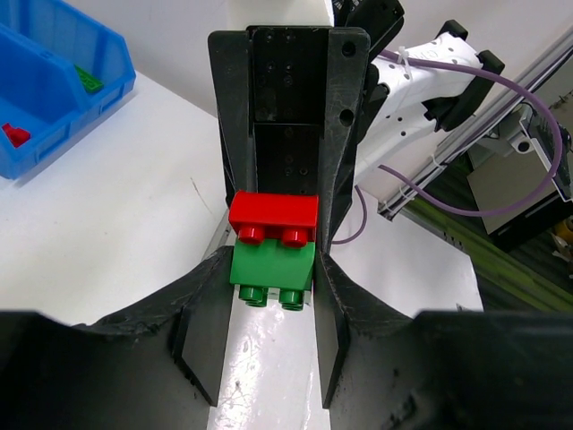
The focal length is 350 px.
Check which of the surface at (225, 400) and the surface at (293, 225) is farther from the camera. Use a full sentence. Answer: Between the surface at (225, 400) and the surface at (293, 225), the greater distance from the camera belongs to the surface at (225, 400).
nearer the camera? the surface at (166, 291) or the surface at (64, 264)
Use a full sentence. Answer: Of the surface at (166, 291) and the surface at (64, 264), the one in front from the camera's view is the surface at (166, 291).
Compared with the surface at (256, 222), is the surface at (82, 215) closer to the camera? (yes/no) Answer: No
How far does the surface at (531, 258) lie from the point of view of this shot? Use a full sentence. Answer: The camera is separated from the surface at (531, 258) by 363.7 cm.
